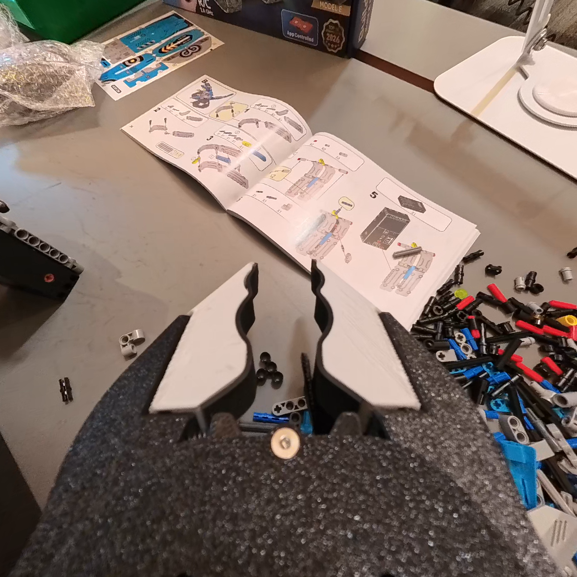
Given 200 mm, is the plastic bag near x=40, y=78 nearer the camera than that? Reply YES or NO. NO
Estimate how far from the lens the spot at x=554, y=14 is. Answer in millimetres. 1517 mm
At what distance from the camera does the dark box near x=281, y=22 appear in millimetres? 313 mm
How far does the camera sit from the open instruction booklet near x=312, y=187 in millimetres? 218 mm
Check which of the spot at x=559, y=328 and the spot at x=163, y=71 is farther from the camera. the spot at x=163, y=71
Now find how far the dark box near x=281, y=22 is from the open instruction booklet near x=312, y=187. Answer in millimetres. 272 mm
